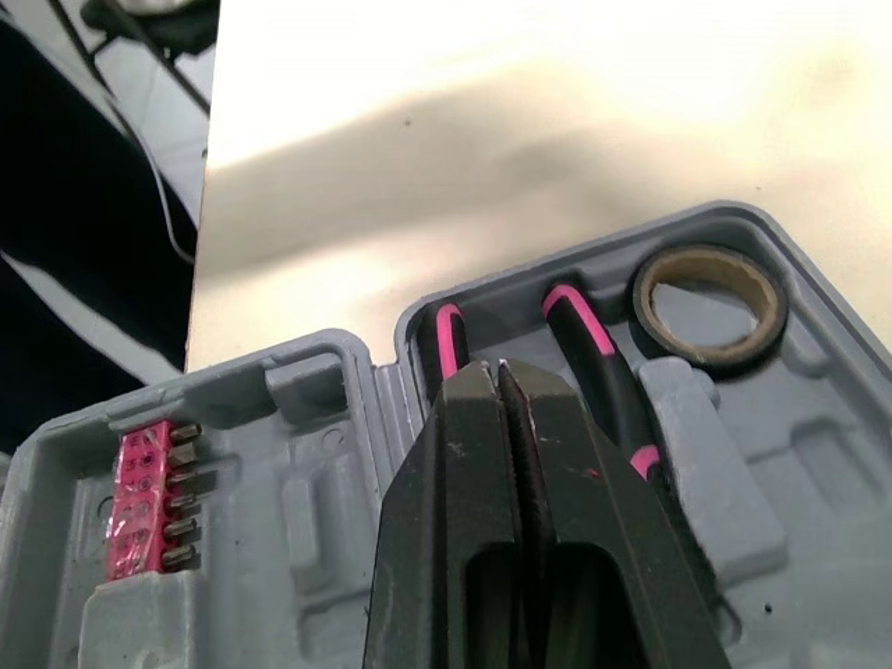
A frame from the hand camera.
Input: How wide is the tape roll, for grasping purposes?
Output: 4.2 cm
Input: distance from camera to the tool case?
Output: 17.2 cm
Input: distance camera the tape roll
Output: 16.5 cm
